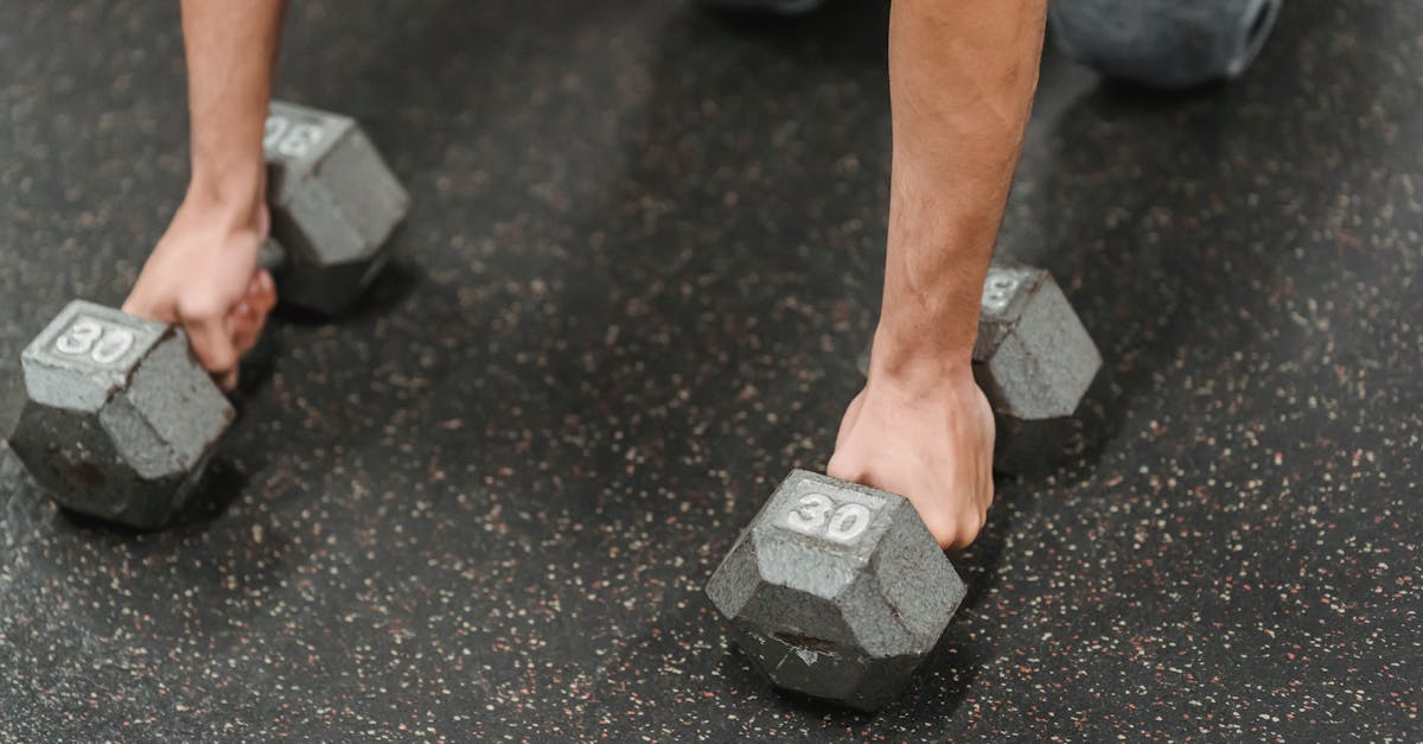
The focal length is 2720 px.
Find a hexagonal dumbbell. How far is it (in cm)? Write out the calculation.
Pixel: (837, 590)
Edges: (738, 539), (937, 642)
Span in the image = √((937 - 738)² + (642 - 539)²) = 224 px
True span ≈ 11.5 cm
Depth = focal length × true span / span in the image = 2720 × 11.5 / 224 = 139.6 cm
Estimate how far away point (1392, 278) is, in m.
1.678
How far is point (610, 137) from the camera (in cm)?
188.0
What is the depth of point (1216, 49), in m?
1.803
